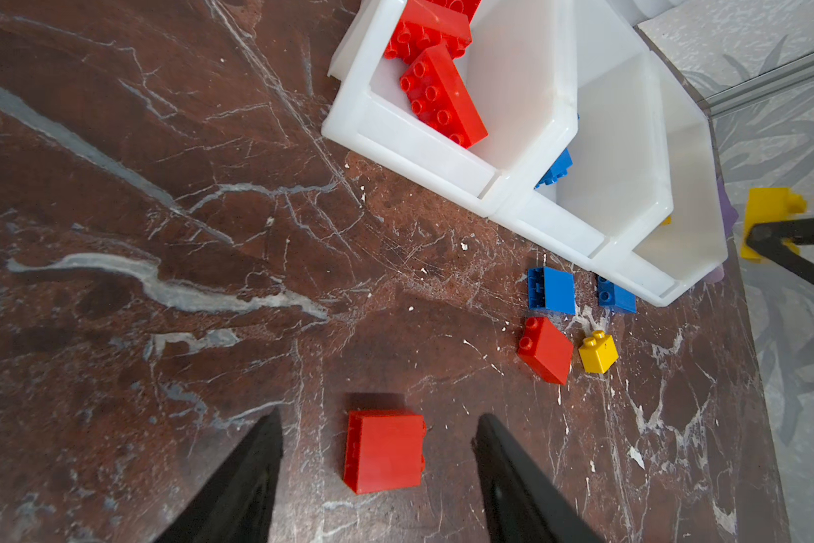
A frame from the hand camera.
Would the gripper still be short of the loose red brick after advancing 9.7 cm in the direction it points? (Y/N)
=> N.
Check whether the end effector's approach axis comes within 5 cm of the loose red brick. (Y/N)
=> N.
